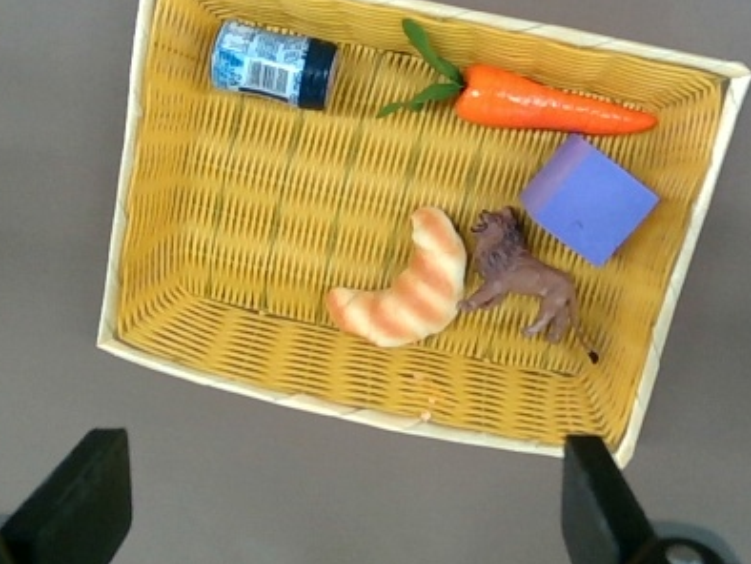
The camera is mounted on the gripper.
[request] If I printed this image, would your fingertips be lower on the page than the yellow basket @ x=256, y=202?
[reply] yes
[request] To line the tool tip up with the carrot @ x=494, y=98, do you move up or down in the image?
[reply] up
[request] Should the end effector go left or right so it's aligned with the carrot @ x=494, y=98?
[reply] right
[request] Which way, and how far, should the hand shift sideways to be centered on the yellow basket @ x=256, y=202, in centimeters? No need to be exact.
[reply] 8 cm left
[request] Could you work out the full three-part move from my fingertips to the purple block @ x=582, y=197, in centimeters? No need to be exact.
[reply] 12 cm right, then 2 cm up, then 27 cm forward
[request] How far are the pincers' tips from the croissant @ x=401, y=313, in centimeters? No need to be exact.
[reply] 30 cm
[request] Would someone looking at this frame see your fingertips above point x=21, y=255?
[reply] no
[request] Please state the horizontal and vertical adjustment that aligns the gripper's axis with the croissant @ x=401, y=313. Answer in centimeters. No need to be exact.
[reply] 1 cm right, then 6 cm down
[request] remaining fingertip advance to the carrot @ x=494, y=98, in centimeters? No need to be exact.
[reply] 29 cm
